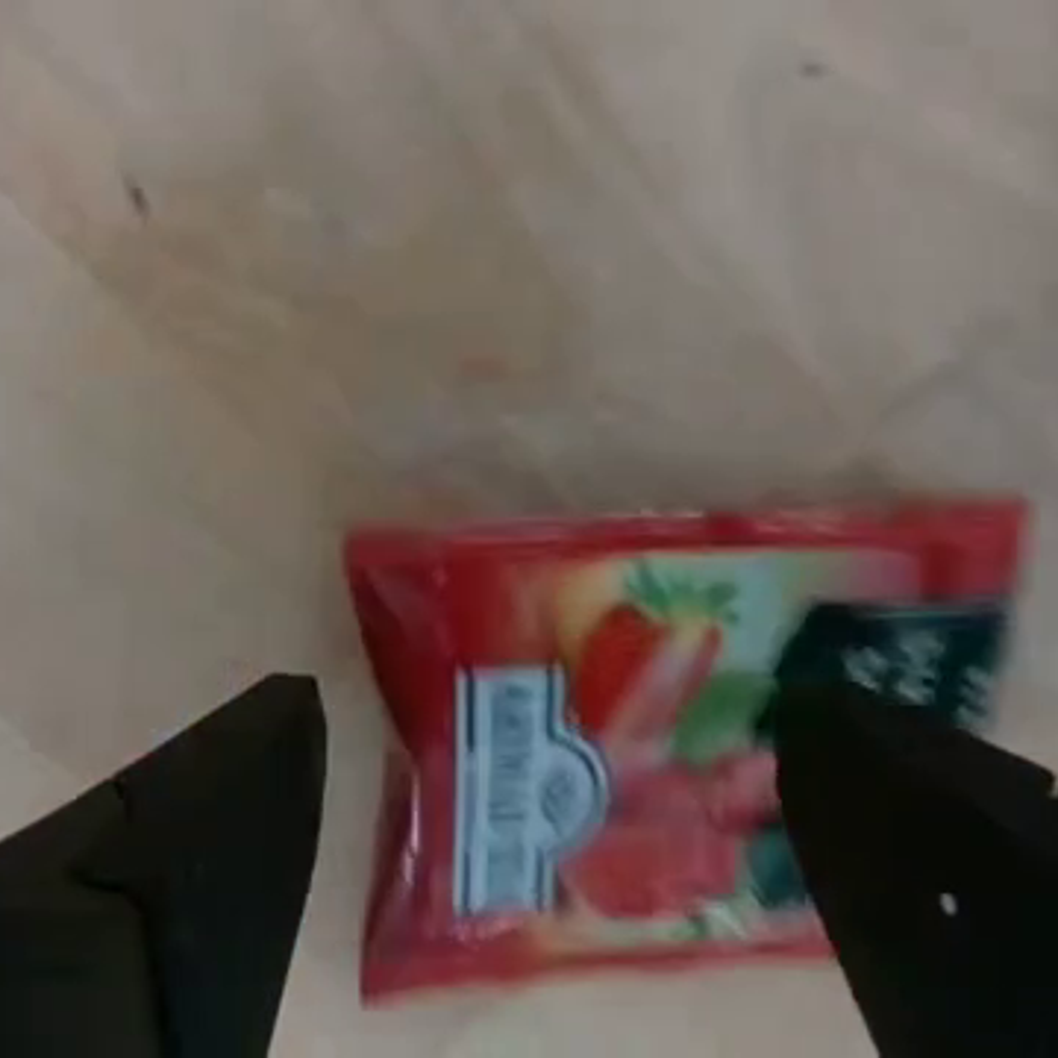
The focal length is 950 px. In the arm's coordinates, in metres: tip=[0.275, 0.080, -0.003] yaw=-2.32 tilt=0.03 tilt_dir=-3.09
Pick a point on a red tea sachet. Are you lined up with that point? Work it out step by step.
Red tea sachet: pixel (683, 727)
Going straight down, the gripper lands at: (549, 693)
Gap right in the image ≈ 0.016 m
Gap up in the image ≈ -0.006 m
Image right, in the arm's axes = (cos(yaw), sin(yaw)) = (cos(-2.32), sin(-2.32)) = (-0.681, -0.732)
Image up, in the arm's axes = (-sin(yaw), cos(yaw)) = (0.732, -0.681)
Move = gap right · image right + gap up · image up = 0.016 · (-0.681, -0.732) + (-0.006) · (0.732, -0.681) = (-0.015, -0.008) m
New position = tip + move = (0.275, 0.080) + (-0.015, -0.008) = (0.260, 0.072) m
Length of the move = √((-0.015)² + (-0.008)²) = 0.017 m
Lined up (within 0.02 m)? 0.017 < 0.02, so yes
